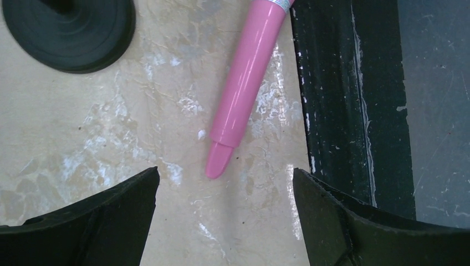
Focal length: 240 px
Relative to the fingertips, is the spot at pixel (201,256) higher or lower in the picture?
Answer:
Lower
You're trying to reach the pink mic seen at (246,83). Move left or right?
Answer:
Right
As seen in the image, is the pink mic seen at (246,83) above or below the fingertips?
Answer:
Above
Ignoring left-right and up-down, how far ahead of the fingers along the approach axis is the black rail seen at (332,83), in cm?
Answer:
Approximately 12.6 cm
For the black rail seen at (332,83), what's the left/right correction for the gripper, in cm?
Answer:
10.7 cm to the right
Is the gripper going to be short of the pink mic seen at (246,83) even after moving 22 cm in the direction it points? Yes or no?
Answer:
No
